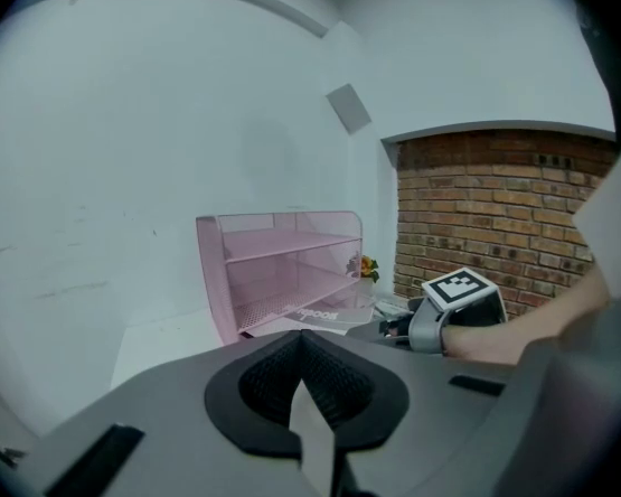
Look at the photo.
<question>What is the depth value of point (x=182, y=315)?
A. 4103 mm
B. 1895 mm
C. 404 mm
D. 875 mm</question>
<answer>C.</answer>
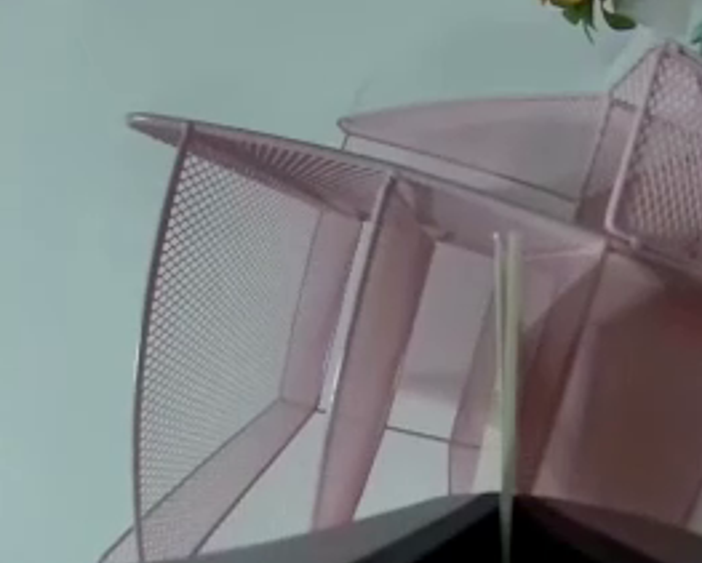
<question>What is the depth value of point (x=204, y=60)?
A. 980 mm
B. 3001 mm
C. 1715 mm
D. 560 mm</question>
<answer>D.</answer>
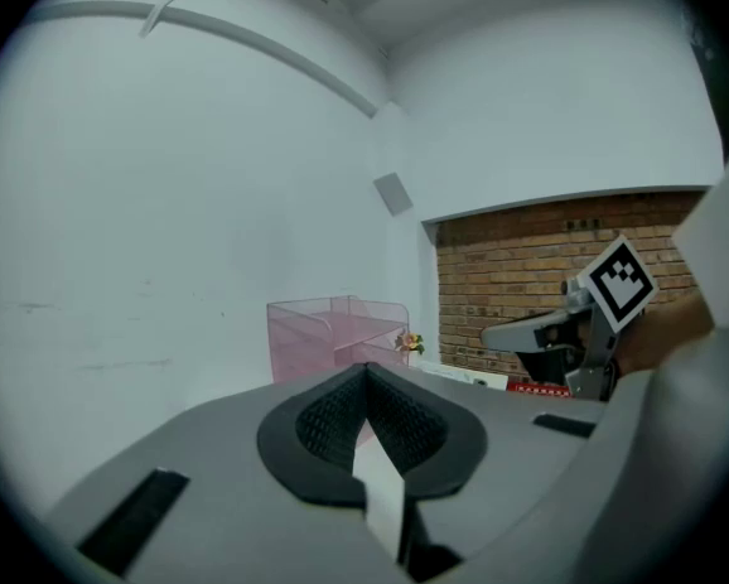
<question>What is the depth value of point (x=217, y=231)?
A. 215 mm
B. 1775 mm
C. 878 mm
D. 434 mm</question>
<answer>D.</answer>
